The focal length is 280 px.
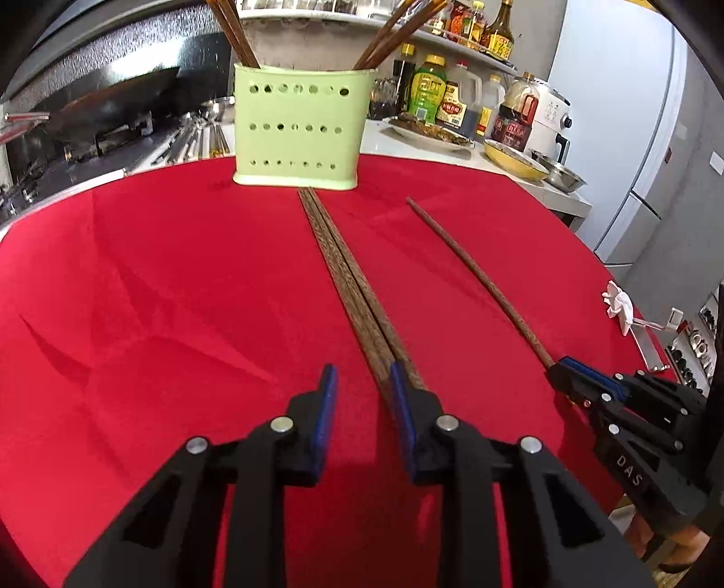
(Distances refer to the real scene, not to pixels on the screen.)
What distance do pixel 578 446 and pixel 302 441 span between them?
0.18m

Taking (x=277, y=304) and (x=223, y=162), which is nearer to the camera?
(x=277, y=304)

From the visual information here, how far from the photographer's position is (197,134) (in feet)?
1.33

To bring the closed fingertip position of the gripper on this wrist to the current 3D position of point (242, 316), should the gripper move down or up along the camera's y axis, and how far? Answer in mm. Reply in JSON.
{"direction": "up", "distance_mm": 28}

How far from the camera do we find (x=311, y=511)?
3.71 inches

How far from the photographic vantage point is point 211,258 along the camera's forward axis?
0.599 feet

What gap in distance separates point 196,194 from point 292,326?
0.20 m

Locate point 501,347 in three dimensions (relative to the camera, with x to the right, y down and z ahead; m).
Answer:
(0.096, 0.029, 0.174)

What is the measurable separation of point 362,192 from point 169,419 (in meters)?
0.27

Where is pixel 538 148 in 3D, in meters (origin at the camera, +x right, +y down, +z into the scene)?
(0.562, -0.499, 0.651)

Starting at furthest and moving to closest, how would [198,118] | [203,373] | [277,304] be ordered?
[198,118] → [277,304] → [203,373]

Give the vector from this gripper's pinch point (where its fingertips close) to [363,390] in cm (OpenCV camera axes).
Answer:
(0.1, 0.9, 0.9)

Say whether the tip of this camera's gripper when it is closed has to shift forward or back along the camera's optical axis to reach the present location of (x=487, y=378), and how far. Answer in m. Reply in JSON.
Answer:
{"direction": "forward", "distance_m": 0.025}

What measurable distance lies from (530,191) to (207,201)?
0.65 meters

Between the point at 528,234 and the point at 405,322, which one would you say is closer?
the point at 405,322

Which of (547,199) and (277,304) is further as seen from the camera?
(547,199)

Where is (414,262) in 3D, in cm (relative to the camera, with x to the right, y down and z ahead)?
(4.2, -3.4, 21.7)

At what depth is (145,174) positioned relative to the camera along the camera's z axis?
0.883 ft

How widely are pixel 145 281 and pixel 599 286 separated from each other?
482 mm

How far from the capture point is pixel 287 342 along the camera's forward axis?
5.91 inches

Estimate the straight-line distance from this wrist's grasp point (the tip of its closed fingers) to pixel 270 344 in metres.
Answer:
0.05

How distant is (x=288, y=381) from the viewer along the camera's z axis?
0.14 m

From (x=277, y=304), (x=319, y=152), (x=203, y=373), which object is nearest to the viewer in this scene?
(x=203, y=373)

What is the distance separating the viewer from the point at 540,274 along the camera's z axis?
24.8 centimetres

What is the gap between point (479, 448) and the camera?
2.56 inches

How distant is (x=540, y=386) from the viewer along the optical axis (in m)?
0.16

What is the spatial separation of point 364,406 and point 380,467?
0.03 metres
